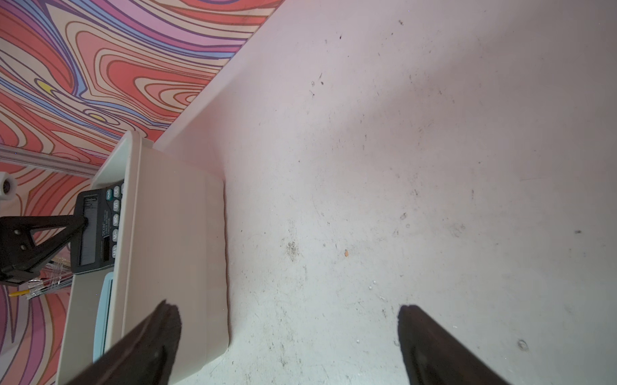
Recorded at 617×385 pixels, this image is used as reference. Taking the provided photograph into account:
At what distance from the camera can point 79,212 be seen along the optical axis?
32.2 cm

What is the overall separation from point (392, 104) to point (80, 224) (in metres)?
0.45

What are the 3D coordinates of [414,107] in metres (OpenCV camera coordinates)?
(0.098, -0.074, 0.219)

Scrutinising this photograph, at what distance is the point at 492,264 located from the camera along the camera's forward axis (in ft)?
0.56

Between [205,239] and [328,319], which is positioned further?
[205,239]

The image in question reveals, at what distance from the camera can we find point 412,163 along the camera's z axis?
0.21m

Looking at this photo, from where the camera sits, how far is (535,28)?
17.8 cm

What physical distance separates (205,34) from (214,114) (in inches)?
5.73

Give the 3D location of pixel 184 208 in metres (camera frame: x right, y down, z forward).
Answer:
(-0.167, 0.020, 0.293)

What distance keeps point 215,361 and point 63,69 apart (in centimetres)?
60.8

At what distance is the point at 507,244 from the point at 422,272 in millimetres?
59

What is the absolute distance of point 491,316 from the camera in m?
0.17

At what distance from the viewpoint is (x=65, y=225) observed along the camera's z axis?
0.31 meters

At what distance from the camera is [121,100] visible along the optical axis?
52.0cm

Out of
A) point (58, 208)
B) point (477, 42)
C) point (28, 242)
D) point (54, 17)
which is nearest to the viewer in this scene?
point (477, 42)

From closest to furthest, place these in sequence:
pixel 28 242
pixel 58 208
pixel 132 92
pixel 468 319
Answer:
pixel 468 319 < pixel 28 242 < pixel 132 92 < pixel 58 208

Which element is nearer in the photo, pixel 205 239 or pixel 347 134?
pixel 347 134

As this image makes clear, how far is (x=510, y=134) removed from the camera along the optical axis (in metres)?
0.18

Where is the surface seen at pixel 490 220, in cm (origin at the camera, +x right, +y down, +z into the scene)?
(13.1, 1.9, 17.4)

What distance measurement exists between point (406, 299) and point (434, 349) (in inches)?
5.23

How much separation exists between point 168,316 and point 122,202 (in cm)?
21.5

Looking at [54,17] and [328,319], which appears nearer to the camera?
[328,319]

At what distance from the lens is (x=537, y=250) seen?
0.16m
